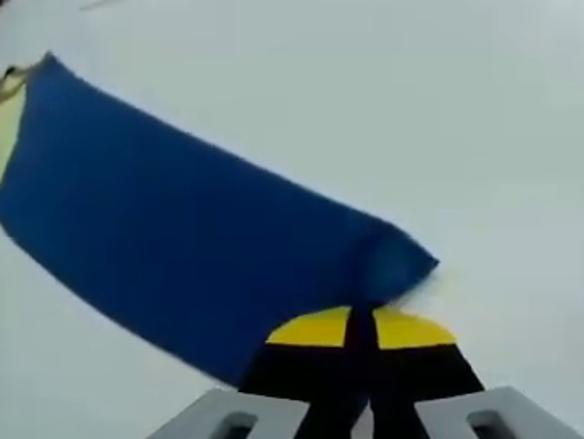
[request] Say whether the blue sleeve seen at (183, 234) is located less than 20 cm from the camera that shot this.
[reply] Yes.
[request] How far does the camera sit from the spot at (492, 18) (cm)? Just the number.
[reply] 19.5
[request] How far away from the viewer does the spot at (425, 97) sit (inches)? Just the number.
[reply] 6.6
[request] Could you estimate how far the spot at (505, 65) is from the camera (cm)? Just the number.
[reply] 16.8
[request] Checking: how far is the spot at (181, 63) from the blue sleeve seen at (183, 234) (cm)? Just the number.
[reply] 14.5
